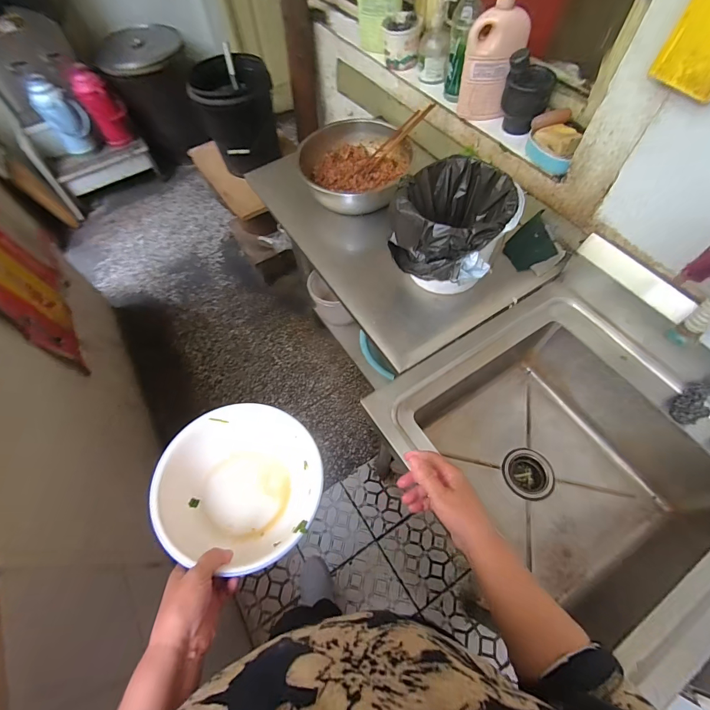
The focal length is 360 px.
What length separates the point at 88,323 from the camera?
4.469 feet

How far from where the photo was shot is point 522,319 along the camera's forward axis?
79.8 centimetres

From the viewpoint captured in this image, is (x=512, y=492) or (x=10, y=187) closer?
(x=512, y=492)

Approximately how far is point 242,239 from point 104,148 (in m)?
1.071

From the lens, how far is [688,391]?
677 millimetres

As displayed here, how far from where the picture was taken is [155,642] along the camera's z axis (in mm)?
348

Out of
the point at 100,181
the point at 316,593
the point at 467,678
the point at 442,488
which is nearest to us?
the point at 467,678

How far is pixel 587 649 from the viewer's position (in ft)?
1.092

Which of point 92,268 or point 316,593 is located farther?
point 92,268

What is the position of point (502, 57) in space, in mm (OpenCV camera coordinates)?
(320, -647, 773)

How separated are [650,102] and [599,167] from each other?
123 mm

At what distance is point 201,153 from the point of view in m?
1.562

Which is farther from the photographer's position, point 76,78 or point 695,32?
point 76,78

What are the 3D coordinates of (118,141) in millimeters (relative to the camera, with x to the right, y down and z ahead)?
(-1367, -1231, 2051)

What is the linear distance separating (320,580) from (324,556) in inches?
2.83

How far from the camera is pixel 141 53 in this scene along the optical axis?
1.950m

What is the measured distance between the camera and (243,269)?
1922 millimetres

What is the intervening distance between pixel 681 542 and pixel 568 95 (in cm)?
96.3

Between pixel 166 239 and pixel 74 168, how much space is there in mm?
645

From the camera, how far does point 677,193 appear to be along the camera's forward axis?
1.995ft

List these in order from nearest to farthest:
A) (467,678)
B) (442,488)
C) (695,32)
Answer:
1. (467,678)
2. (442,488)
3. (695,32)

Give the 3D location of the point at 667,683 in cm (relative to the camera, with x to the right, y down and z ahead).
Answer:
(44.0, 46.3, 50.1)

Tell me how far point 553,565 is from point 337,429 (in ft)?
2.945
